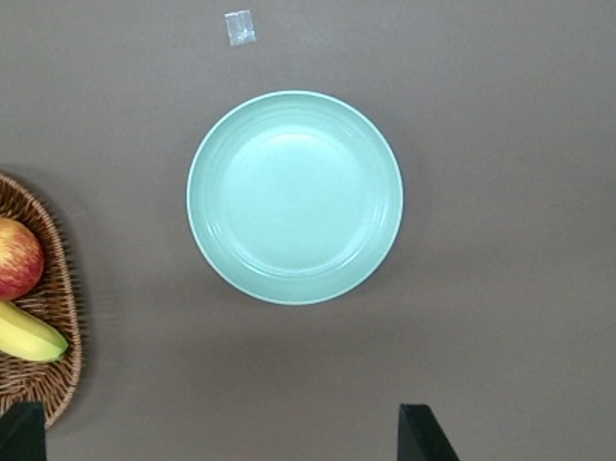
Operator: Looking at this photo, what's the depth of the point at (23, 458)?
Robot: Approximately 135 mm.
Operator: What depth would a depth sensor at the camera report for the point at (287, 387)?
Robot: Approximately 605 mm.
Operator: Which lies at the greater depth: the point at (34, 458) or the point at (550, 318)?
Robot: The point at (550, 318).
